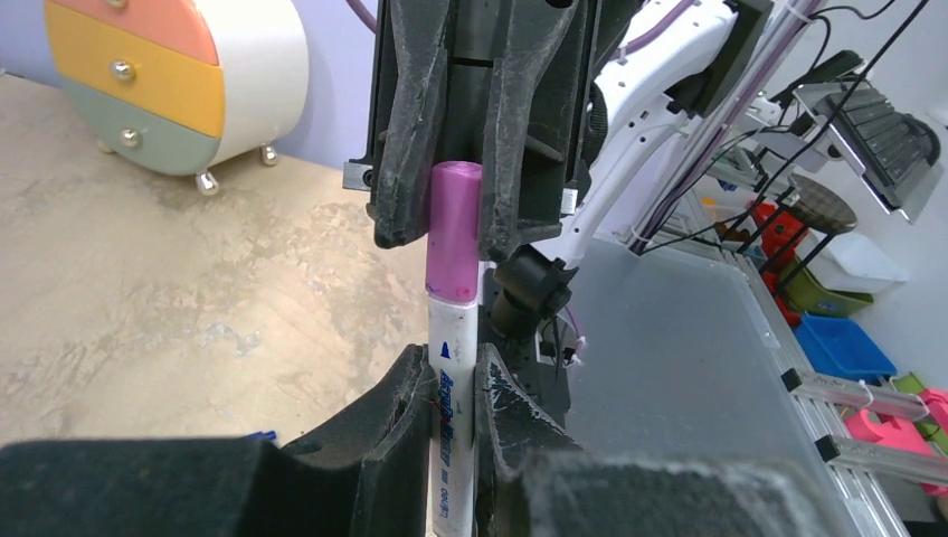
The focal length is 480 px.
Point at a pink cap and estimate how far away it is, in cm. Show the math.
Location: (452, 254)
Opposite edges: (451, 301), (457, 161)
Size in pixels = √((457 - 451)² + (301 - 161)²) = 140 px
Real size ≈ 3.2 cm
Distance = focal length · real size / size in pixels = 480 · 3.2 / 140 = 11.0 cm
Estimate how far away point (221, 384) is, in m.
0.467
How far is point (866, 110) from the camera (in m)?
0.595
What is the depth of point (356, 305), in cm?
59.0
